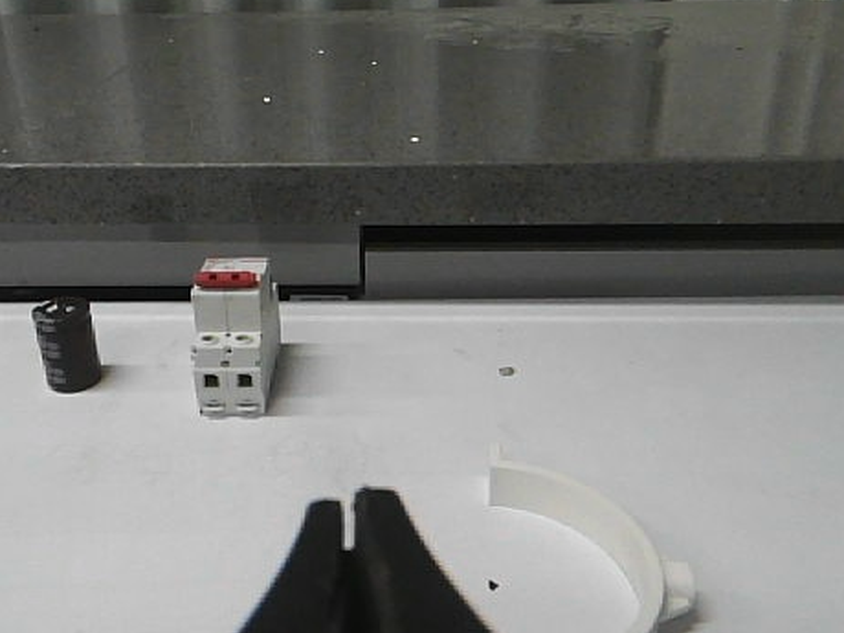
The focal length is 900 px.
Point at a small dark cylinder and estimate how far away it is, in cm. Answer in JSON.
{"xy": [63, 322], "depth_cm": 48.3}
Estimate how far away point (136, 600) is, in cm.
35.9
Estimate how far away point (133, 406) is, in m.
0.485
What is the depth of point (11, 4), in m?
1.061
